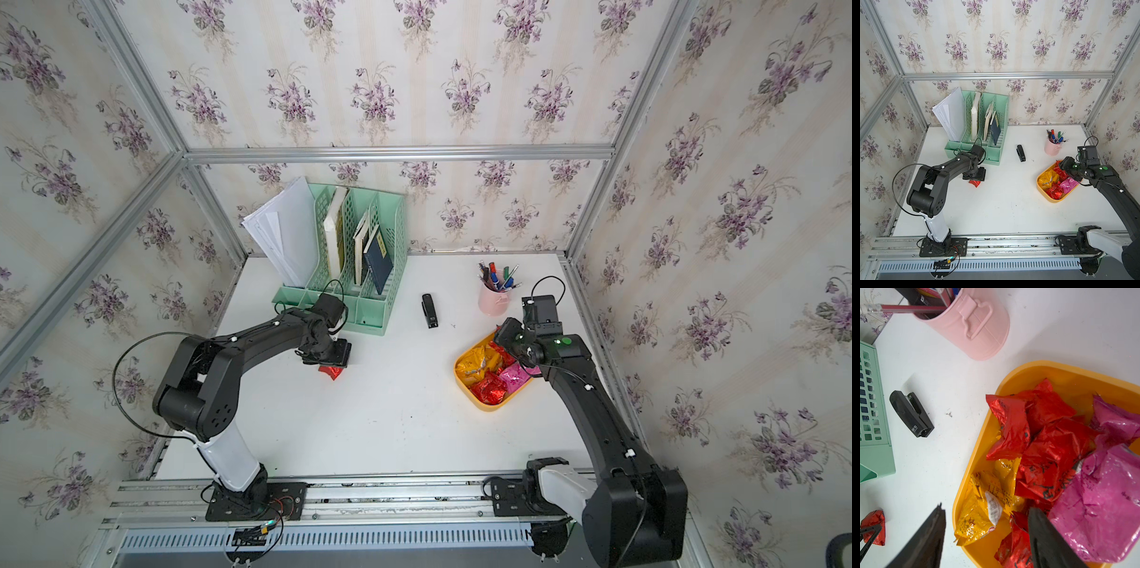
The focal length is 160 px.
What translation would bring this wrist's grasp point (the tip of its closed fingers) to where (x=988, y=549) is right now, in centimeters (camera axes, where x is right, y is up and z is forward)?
(-0.6, -10.3, 11.7)

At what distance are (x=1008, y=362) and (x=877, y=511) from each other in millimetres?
448

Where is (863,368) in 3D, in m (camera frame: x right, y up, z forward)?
(-0.333, 0.135, 0.345)

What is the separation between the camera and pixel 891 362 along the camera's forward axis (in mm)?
359

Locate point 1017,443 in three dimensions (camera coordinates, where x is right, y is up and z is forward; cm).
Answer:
(1.6, -1.4, 15.8)

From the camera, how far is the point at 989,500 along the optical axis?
0.562 ft

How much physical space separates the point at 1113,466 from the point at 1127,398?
0.220ft

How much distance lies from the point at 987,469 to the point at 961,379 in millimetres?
160

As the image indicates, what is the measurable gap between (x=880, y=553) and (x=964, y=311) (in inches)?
20.89

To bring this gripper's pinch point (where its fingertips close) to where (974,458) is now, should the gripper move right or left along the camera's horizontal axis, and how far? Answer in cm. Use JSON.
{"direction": "left", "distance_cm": 2.3}

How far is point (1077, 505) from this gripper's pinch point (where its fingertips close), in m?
0.10

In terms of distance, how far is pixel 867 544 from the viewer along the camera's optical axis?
0.32 metres

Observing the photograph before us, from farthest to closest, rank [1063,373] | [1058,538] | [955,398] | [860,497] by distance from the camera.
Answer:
[860,497], [955,398], [1063,373], [1058,538]

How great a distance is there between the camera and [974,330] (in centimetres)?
19.4

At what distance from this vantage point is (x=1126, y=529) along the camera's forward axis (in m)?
0.13

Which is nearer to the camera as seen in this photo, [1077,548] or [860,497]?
[1077,548]

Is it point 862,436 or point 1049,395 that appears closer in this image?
point 1049,395

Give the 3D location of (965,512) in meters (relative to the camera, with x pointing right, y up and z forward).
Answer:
(-0.044, -0.098, 0.193)

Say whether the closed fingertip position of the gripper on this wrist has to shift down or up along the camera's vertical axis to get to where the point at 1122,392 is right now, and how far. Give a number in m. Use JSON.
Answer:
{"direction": "up", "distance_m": 0.079}

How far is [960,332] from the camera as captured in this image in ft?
0.61

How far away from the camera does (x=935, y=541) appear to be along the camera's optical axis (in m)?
0.08

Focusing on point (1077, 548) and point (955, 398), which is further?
point (955, 398)

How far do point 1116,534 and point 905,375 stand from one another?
41.6 cm

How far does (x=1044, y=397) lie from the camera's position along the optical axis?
0.636 ft

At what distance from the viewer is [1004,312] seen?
0.23 metres

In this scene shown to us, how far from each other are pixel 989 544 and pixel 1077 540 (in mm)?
128

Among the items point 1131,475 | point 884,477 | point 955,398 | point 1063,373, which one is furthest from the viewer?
point 884,477
